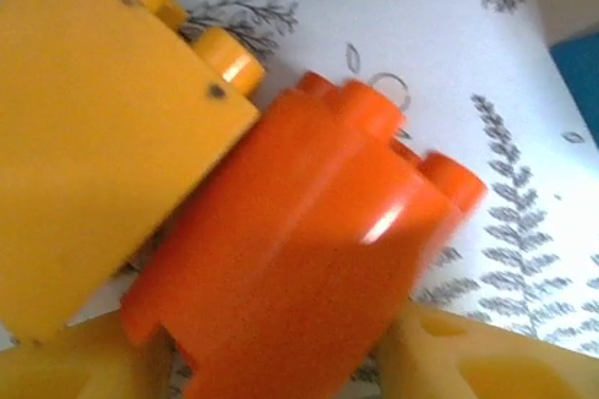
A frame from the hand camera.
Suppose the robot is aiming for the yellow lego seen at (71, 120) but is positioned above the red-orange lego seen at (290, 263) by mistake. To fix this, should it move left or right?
left
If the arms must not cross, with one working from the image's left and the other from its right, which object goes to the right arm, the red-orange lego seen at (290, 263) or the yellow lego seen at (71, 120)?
the red-orange lego
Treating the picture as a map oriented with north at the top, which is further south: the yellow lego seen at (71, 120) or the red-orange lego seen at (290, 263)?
the red-orange lego
